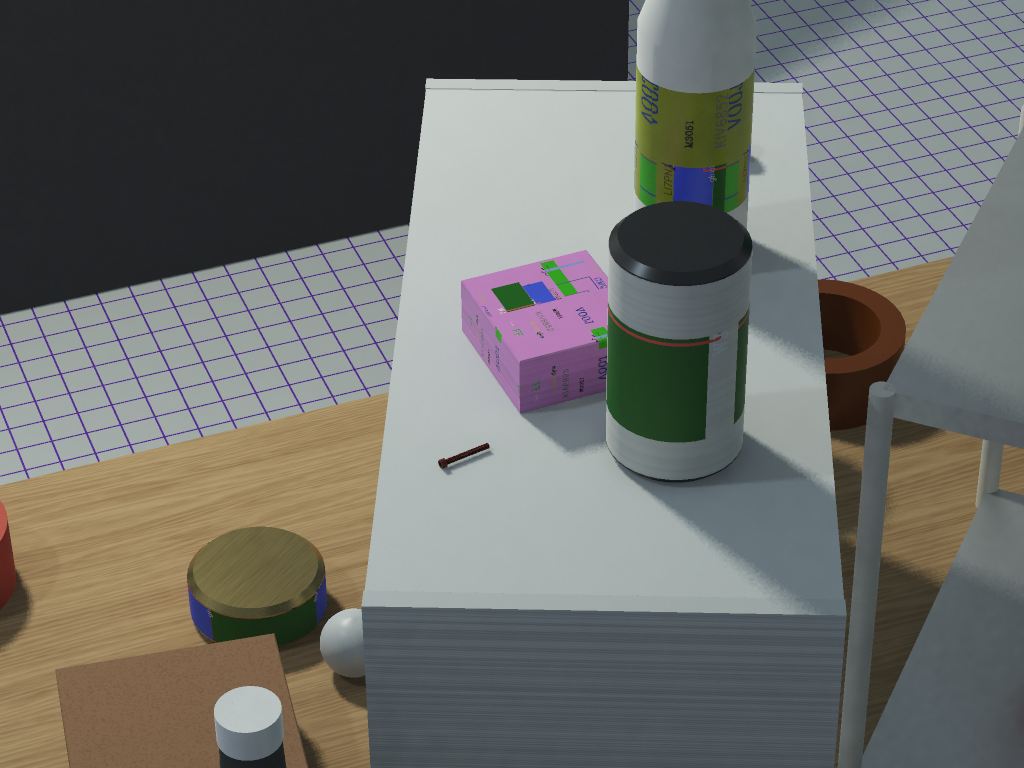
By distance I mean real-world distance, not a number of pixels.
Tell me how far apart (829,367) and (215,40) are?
51.41 inches

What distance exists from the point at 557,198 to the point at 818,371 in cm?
20.5

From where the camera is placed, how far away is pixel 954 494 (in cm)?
183.8

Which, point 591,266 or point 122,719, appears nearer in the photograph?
point 591,266

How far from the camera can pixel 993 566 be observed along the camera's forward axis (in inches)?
69.13

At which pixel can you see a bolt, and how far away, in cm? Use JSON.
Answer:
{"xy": [462, 455], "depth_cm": 135.2}

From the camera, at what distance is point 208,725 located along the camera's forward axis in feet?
5.207

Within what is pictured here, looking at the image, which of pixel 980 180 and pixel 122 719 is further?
pixel 980 180

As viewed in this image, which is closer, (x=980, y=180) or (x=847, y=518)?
(x=847, y=518)

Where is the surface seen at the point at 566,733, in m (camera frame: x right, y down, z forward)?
(0.025, 0.163, 1.313)

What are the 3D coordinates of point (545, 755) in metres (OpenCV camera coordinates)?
(0.016, 0.175, 1.322)

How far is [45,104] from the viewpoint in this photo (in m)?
2.977

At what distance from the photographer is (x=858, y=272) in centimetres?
316.0

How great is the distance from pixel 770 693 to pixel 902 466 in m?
0.593

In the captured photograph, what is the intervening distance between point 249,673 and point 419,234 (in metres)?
0.289

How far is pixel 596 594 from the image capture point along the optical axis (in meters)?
1.276

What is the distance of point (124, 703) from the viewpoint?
63.08 inches

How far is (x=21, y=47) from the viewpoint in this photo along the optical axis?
2.928 m
